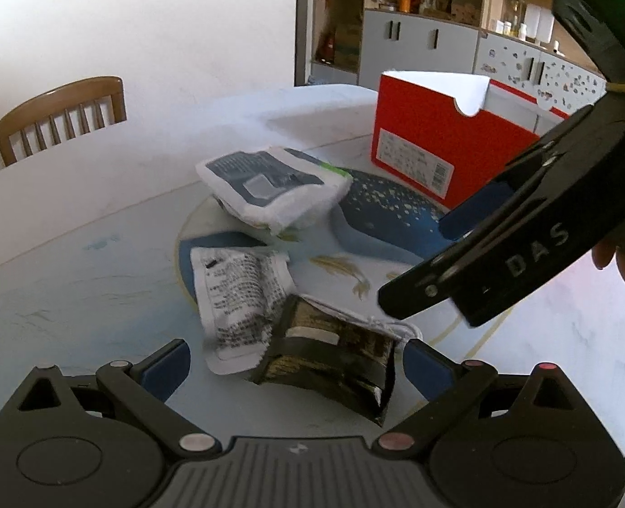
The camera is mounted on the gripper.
* **farther from viewpoint point (480, 152) vs point (261, 329):** point (480, 152)
* **measured depth of point (409, 118):** 31.1 cm
* **far object point (185, 502) vs the dark packet:** the dark packet
* **pixel of the white wipes pack:** (271, 188)
* **open red box pixel:** (445, 140)
